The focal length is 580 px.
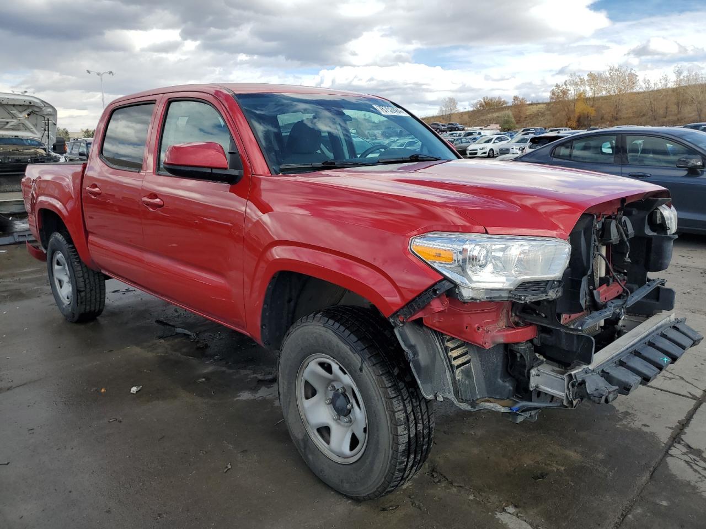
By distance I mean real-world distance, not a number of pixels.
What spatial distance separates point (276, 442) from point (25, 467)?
1274 mm

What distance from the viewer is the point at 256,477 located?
2830mm

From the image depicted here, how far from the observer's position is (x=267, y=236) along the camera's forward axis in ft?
8.93

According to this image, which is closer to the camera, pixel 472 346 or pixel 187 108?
pixel 472 346

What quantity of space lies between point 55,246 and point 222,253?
280 centimetres

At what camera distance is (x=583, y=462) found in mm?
2900

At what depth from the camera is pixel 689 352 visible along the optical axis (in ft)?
13.8

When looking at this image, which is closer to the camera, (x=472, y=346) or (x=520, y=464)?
(x=472, y=346)

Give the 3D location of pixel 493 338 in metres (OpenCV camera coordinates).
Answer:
(0.52, 0.27, 2.14)

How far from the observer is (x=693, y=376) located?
3.81 meters

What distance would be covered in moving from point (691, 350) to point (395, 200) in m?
3.15

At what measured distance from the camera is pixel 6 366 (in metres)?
4.30

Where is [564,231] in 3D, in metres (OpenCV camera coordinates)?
(0.80, -0.12, 2.19)

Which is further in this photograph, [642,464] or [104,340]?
[104,340]

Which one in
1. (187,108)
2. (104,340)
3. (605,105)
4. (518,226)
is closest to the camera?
(518,226)

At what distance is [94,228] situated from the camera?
442 cm

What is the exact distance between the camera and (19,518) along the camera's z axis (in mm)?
2559

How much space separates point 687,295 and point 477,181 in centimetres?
395

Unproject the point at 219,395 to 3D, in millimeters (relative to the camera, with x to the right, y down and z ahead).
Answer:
(-866, 848, 3740)

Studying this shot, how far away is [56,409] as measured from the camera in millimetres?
3582

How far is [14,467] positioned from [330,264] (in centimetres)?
202

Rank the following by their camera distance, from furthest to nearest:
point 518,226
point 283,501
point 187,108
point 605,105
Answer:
point 605,105
point 187,108
point 283,501
point 518,226

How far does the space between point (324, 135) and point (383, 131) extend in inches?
20.5
